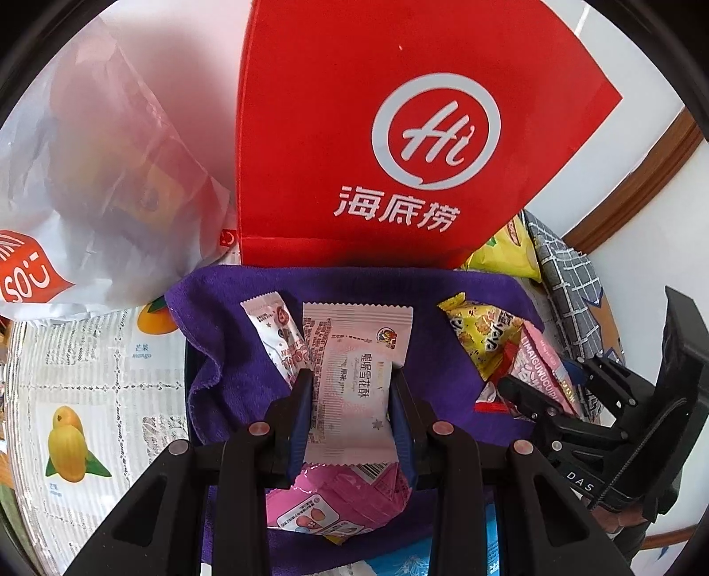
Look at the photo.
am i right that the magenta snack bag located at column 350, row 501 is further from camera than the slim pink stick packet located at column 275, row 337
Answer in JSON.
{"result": false}
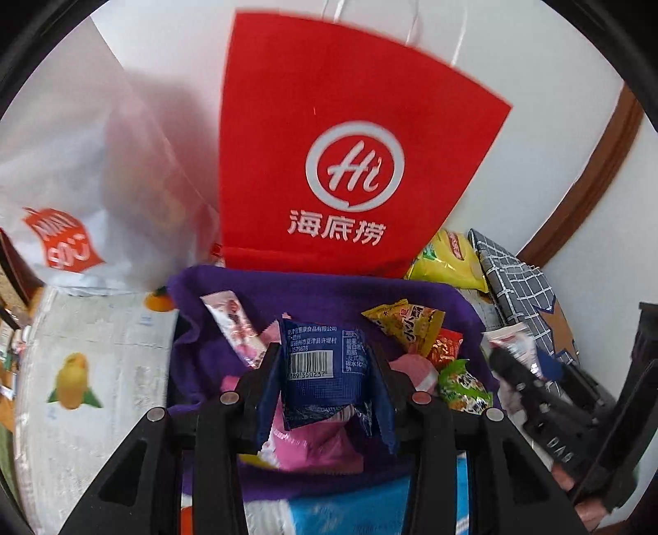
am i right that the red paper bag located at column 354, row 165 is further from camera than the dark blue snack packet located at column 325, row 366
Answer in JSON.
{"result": true}
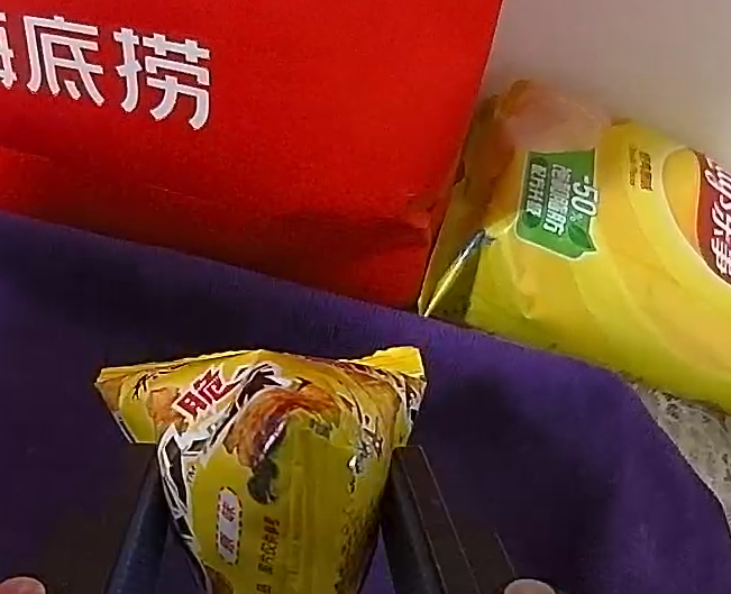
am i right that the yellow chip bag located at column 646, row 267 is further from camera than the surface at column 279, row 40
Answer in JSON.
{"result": true}
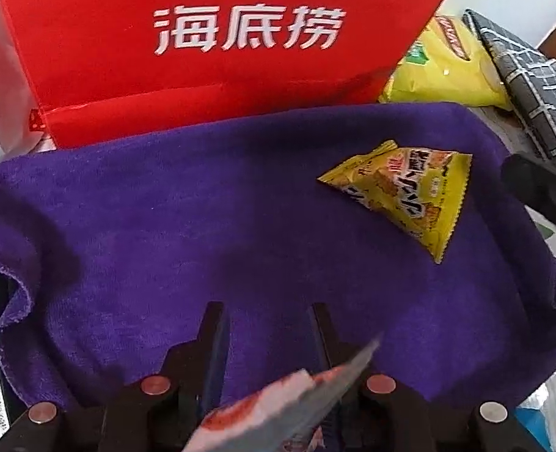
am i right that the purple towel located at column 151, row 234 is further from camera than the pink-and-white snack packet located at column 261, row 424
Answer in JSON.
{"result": true}
